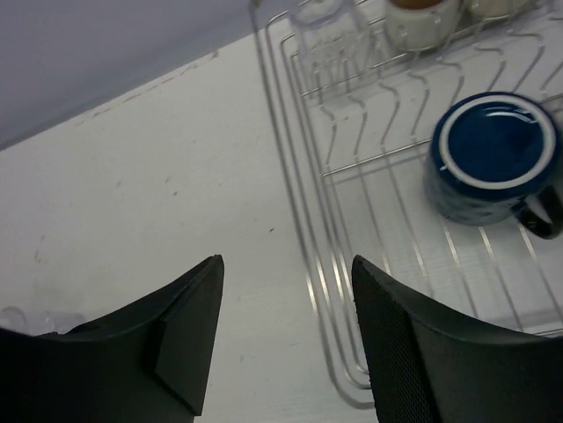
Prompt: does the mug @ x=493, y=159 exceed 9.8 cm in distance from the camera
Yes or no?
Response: yes

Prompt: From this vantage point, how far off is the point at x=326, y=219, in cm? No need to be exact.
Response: ~38 cm

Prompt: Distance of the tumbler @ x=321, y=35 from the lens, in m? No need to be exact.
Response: ~0.33 m

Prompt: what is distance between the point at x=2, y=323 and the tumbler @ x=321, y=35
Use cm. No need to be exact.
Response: ~47 cm

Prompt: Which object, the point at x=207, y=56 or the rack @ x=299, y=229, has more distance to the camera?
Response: the point at x=207, y=56

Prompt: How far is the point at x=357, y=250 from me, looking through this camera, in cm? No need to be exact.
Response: ~36 cm

